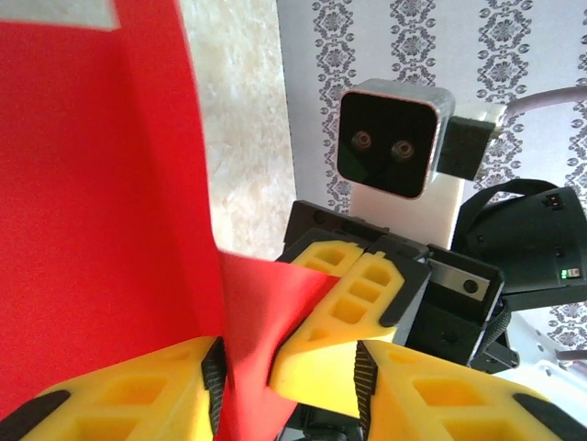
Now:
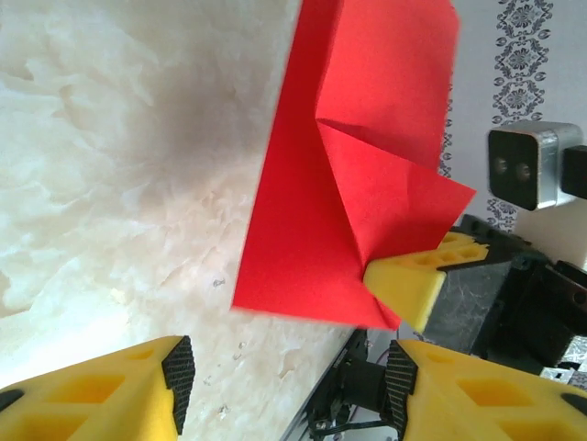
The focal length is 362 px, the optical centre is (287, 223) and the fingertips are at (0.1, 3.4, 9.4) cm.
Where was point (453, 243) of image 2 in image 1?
[346, 263]
